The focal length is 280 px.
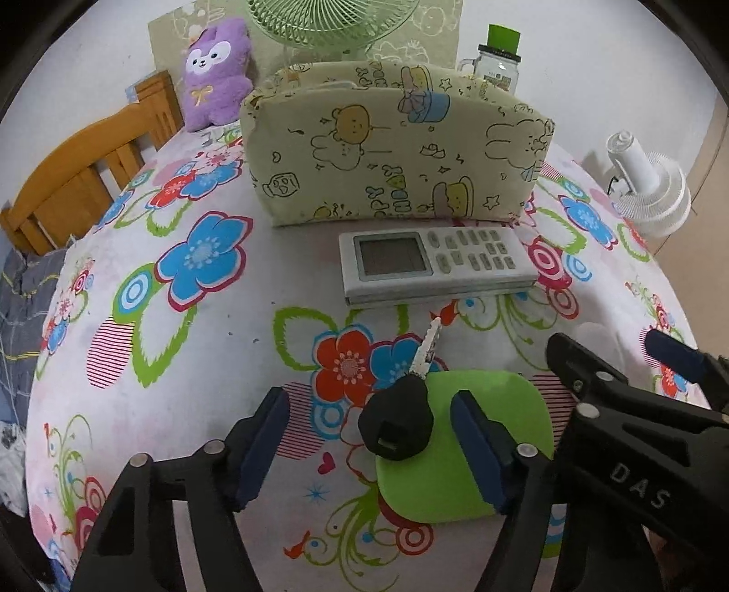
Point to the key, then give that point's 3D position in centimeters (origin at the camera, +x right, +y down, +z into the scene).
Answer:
(395, 431), at (1.1, 4.6, 10.9)

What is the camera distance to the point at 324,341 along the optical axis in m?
0.148

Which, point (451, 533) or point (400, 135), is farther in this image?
point (400, 135)

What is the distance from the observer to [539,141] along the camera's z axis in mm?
132

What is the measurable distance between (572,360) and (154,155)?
581 millimetres

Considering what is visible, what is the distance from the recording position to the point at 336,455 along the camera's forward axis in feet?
0.387

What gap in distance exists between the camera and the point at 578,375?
0.085m

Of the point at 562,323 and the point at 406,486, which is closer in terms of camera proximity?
the point at 406,486

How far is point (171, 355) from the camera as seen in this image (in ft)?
0.458

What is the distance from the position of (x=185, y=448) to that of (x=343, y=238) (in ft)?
0.492

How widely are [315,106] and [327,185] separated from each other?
0.056 m

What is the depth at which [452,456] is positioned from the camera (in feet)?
0.364

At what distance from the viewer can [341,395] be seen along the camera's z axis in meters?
0.133

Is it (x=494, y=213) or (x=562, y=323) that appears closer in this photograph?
(x=562, y=323)

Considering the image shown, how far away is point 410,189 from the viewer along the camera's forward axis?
0.555 ft

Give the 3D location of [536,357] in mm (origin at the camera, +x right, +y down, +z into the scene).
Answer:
(100, 23, 144)

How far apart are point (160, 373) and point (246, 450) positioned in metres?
0.108

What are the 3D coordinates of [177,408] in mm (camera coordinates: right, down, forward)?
(-106, 50, 124)
